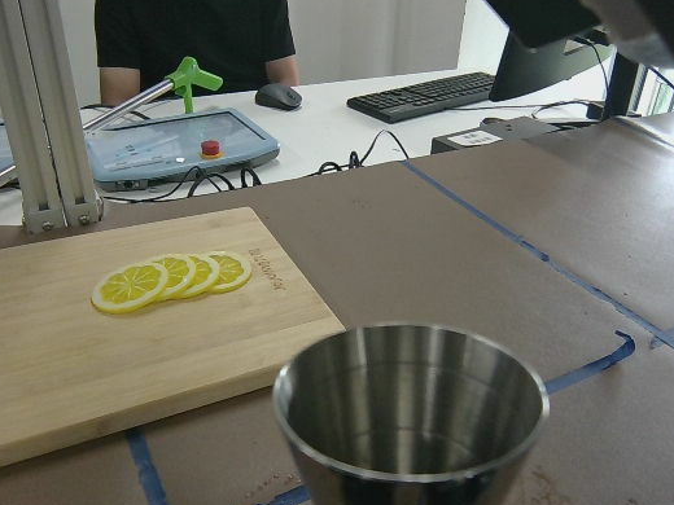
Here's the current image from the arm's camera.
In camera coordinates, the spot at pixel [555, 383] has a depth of 16.9 inches.
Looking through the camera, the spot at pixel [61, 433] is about 14.2 inches away.
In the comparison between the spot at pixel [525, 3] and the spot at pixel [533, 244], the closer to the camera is the spot at pixel [525, 3].
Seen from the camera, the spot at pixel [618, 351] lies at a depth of 18.2 inches.
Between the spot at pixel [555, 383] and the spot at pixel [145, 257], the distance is 13.7 inches.
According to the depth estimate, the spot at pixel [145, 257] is 20.7 inches from the camera.
